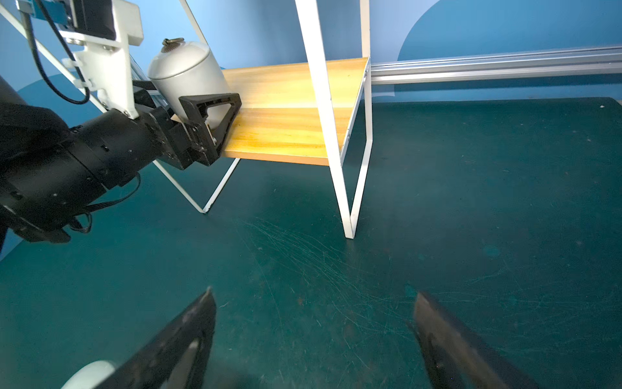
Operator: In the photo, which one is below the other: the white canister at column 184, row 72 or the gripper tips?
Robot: In the photo, the gripper tips are below the white canister at column 184, row 72.
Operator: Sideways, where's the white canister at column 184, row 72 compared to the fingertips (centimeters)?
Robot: From here, 14.3 cm left.
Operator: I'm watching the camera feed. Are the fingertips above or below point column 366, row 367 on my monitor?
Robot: In the shot, the fingertips are above point column 366, row 367.
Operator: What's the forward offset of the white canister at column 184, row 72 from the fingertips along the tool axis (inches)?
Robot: 8.1 in forward.
